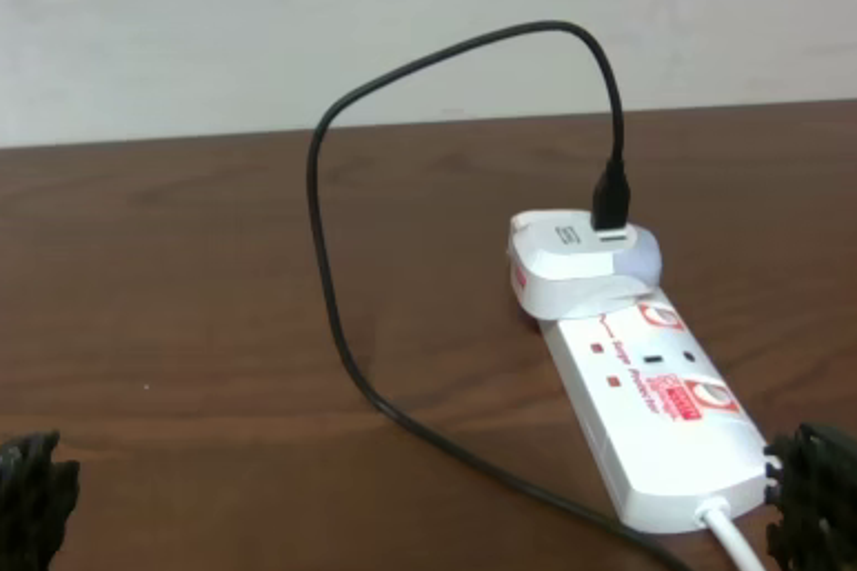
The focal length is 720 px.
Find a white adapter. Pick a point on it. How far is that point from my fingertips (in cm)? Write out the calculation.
Where the fingertips would meet: at (402, 501), depth ≈ 9.5 cm
White adapter: at (585, 272), depth ≈ 33.6 cm
Ahead = object depth - fingertip depth = 33.6 - 9.5 = 24.1 cm
Right of the fingertips ≈ 8.4 cm
Down from the fingertips ≈ -1.8 cm
Total distance = sqrt(ahead^2 + right^2 + down^2) = sqrt(24.1^2 + 8.4^2 + (-1.8)^2) = 25.6 cm
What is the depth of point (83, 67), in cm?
57.3
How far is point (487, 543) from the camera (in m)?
0.267
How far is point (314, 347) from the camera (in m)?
0.368
